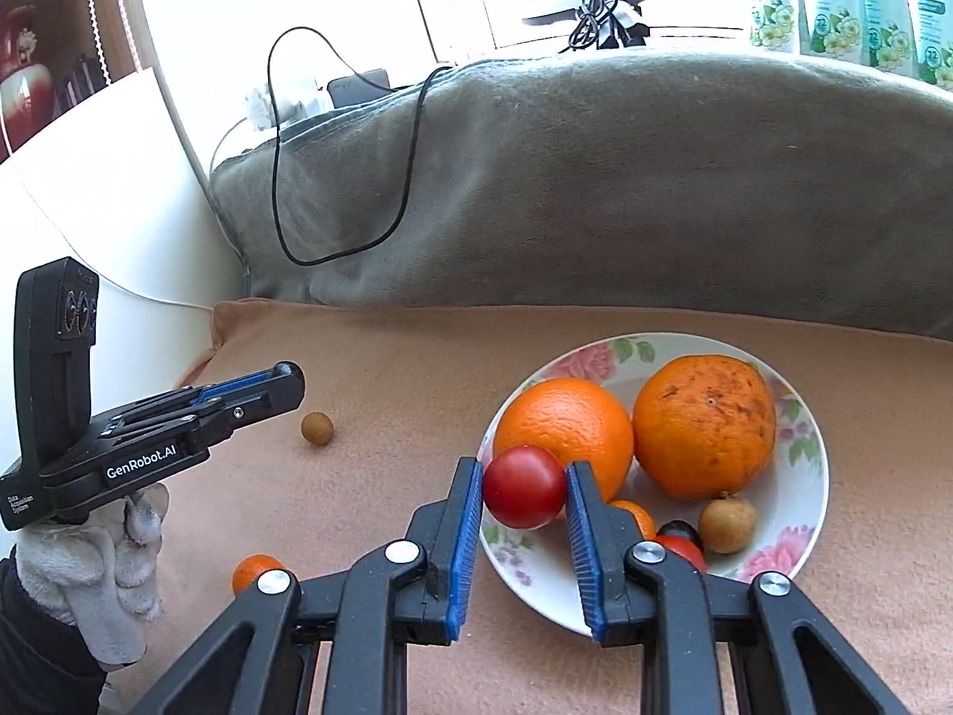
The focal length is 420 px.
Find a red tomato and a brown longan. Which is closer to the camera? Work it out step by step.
Red tomato: at (525, 488), depth ≈ 11.2 cm
Brown longan: at (725, 525), depth ≈ 15.8 cm
Depths: 11.2 < 15.8
Answer: red tomato
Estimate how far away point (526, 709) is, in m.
0.142
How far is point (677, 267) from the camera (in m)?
0.260
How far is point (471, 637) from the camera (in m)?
0.175
